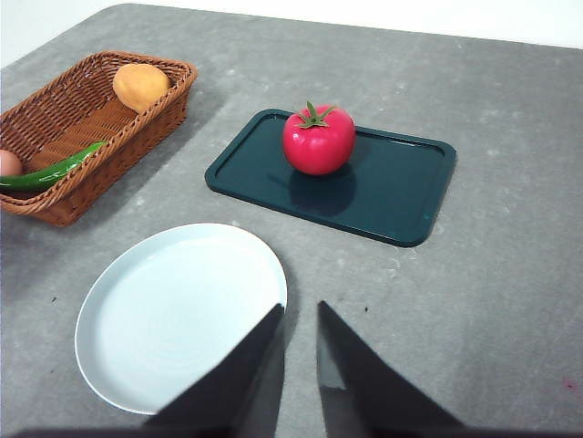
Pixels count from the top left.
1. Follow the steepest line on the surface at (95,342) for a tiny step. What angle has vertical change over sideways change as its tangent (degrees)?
roughly 35 deg
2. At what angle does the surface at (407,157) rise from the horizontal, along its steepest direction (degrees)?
roughly 1 deg
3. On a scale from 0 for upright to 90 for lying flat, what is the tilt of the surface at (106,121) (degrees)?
roughly 81 deg
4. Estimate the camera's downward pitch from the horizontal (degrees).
roughly 48 deg
